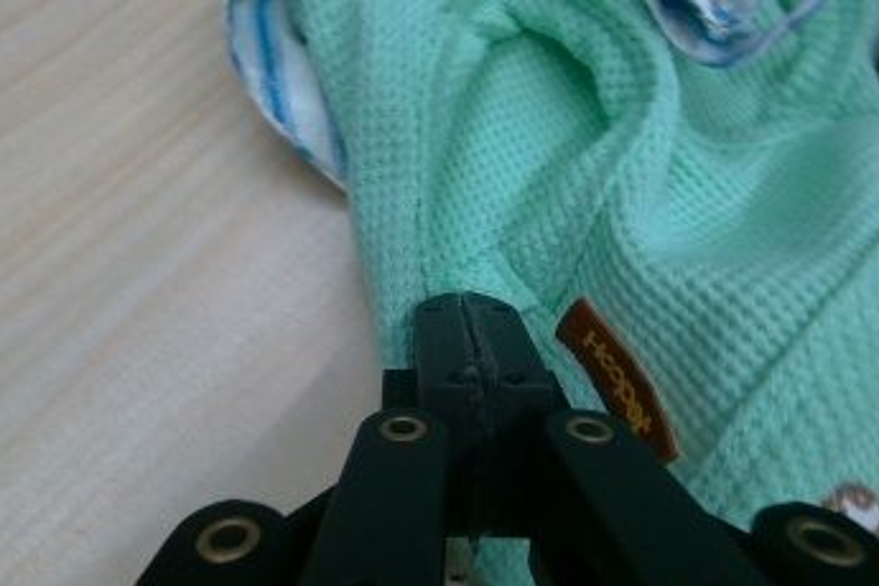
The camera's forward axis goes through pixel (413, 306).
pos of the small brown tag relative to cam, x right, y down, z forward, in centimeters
(3.4, 1.3, 9.3)
